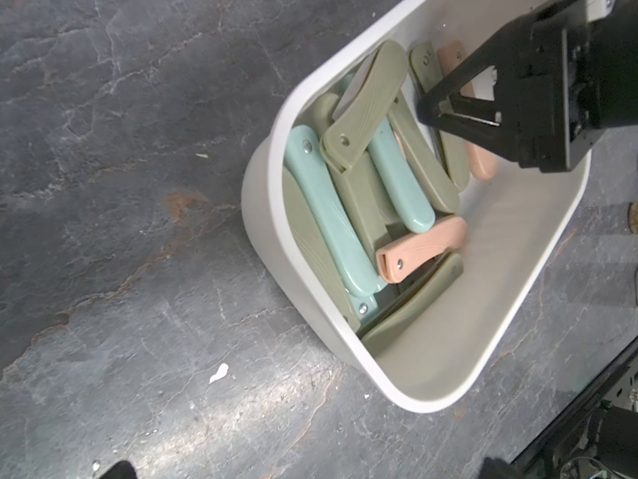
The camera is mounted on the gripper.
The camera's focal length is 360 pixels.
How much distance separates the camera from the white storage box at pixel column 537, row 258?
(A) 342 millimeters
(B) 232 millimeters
B
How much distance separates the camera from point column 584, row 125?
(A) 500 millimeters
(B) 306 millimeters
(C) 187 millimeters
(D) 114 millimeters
C
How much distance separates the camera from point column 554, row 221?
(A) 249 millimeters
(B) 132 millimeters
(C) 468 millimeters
A
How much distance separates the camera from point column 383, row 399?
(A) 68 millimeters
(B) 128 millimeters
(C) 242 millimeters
C
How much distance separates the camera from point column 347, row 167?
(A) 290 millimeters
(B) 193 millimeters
B
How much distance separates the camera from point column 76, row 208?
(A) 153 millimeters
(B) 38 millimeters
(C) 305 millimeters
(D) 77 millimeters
A
